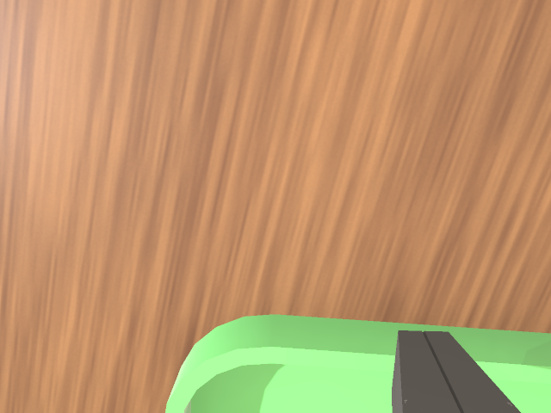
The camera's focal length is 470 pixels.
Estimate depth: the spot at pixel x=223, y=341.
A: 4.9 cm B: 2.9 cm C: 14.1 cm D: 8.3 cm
C
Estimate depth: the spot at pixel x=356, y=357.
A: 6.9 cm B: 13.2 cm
B
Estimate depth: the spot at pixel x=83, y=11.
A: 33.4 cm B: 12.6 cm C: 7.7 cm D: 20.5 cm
B
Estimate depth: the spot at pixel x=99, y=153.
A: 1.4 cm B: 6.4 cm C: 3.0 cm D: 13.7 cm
D
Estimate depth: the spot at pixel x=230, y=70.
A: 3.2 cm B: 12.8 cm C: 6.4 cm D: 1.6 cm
B
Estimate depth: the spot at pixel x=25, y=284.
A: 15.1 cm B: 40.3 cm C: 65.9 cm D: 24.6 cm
A
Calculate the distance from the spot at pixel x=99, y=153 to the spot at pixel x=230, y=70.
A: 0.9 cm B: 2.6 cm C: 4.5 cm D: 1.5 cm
C
